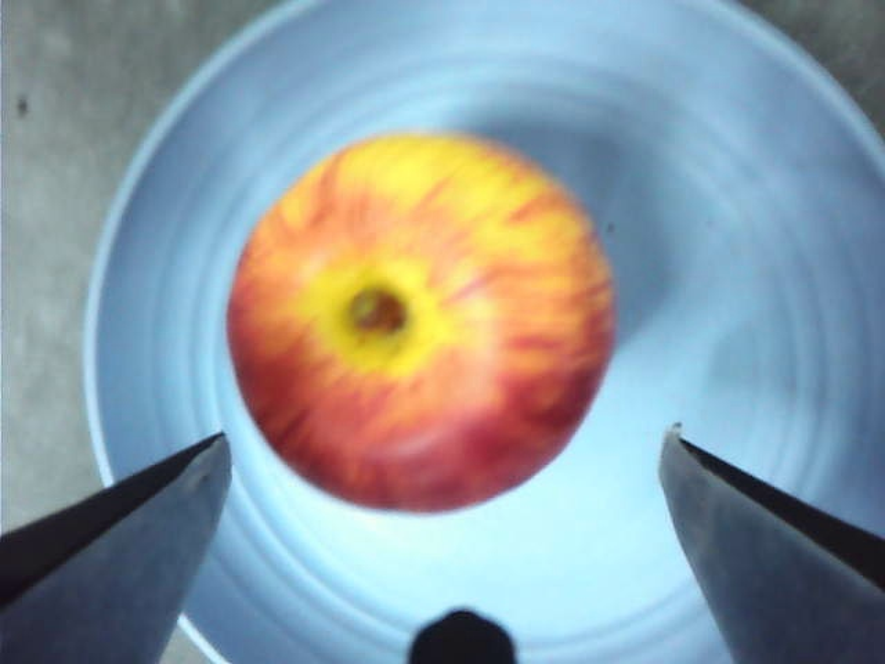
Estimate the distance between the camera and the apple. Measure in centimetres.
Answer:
9.6 cm
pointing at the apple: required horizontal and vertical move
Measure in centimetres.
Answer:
0.5 cm to the left, then 4.1 cm up
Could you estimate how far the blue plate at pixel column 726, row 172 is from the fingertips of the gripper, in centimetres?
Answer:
8.7 cm
